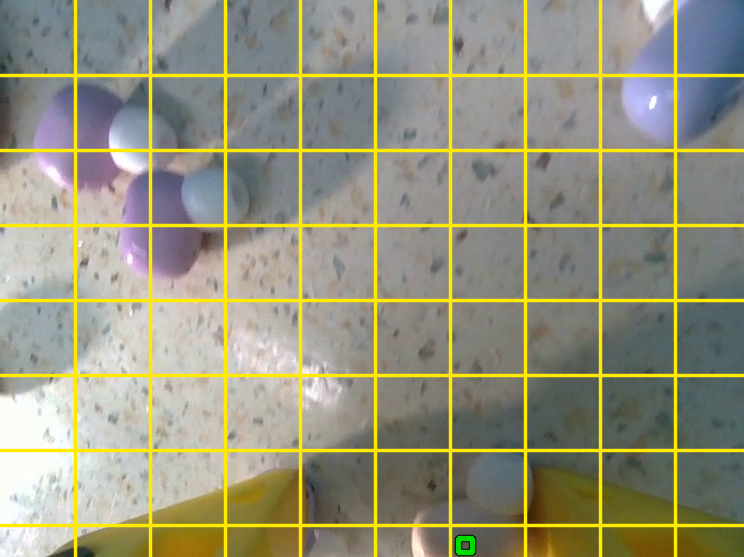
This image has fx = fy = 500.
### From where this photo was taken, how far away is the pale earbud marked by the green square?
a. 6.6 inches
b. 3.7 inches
b. 3.7 inches

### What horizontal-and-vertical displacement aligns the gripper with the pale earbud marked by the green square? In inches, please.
Right 0.4 inches, then down 0.3 inches

